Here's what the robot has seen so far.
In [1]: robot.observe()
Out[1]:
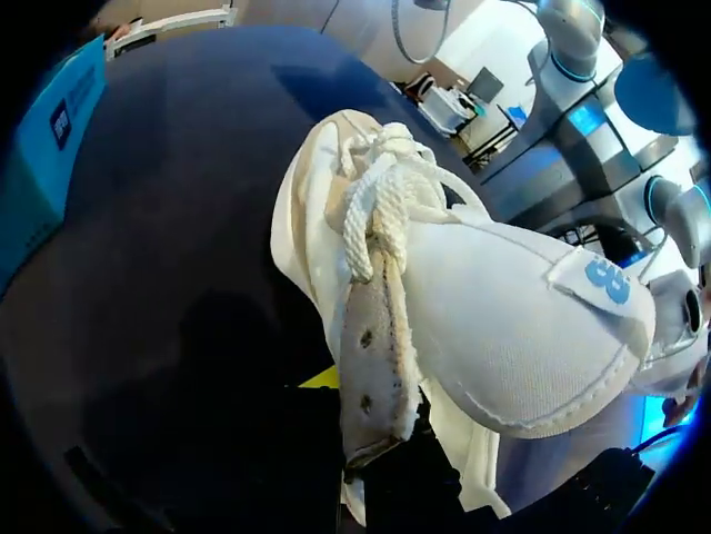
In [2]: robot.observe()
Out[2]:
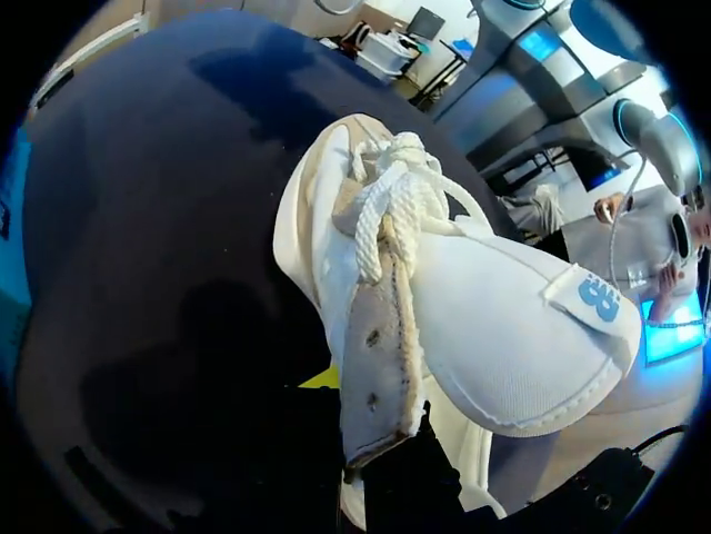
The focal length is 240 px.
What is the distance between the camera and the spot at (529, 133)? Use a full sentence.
Relative to the camera, the spot at (529, 133) sits at a depth of 45.3cm.
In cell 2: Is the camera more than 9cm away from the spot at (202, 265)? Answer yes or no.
Yes
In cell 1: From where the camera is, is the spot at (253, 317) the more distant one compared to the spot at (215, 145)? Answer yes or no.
No
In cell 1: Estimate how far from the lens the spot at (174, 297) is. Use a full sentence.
Along the camera's viewing axis, the spot at (174, 297) is 14.0cm out.
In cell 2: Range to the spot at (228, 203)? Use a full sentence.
The spot at (228, 203) is at a depth of 17.9cm.
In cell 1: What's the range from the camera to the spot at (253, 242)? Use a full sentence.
In camera coordinates, the spot at (253, 242) has a depth of 18.3cm.
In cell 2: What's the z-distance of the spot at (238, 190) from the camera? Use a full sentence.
The estimated depth of the spot at (238, 190) from the camera is 18.6cm.
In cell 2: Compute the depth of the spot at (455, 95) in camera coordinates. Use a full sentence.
The range from the camera to the spot at (455, 95) is 53.4cm.
